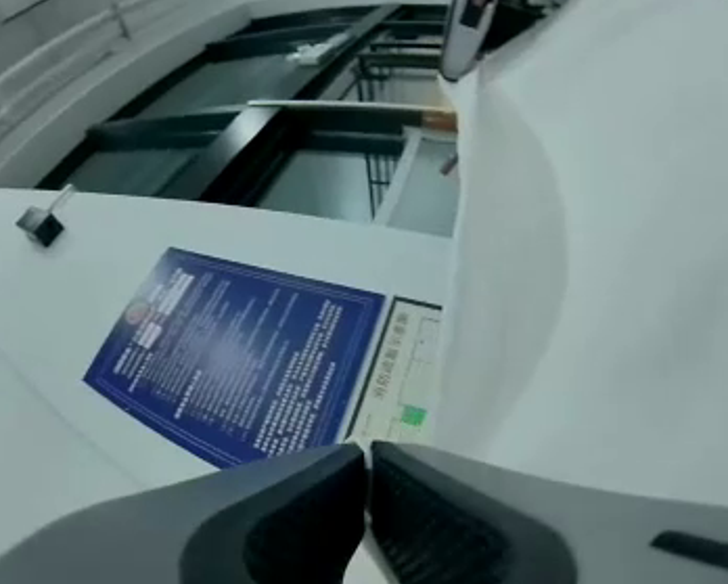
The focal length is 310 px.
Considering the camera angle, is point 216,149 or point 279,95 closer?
point 216,149

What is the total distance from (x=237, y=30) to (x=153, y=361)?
4.382m

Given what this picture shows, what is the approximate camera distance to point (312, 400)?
0.394 m

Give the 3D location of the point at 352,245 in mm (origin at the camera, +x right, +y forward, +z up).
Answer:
(-20, 532, 78)

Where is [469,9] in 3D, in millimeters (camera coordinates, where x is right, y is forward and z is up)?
(93, 214, 248)

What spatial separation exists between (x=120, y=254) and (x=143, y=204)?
168 mm

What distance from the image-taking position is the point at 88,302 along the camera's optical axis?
534mm

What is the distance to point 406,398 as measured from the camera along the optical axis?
0.385m

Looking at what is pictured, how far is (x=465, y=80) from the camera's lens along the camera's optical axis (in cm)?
26.5

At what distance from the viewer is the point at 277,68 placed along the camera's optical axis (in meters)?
2.326

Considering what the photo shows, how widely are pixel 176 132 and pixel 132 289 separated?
5.643 feet

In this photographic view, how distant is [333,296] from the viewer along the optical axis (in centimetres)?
47.7

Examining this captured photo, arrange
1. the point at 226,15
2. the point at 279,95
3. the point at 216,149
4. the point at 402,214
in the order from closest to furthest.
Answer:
the point at 402,214, the point at 216,149, the point at 279,95, the point at 226,15

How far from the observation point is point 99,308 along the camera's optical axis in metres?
0.522

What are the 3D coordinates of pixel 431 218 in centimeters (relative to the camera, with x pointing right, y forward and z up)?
(23.4, 106.0, 25.3)

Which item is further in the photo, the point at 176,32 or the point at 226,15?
the point at 226,15

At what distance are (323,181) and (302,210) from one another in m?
0.193

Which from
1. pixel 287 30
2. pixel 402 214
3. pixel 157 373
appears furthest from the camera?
pixel 287 30

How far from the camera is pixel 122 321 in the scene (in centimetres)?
49.6

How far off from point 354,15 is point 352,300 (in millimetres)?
3856

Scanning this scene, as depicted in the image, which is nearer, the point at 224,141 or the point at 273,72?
the point at 224,141

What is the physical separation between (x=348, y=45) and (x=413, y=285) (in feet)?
7.341

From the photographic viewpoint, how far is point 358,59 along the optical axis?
1.771 m
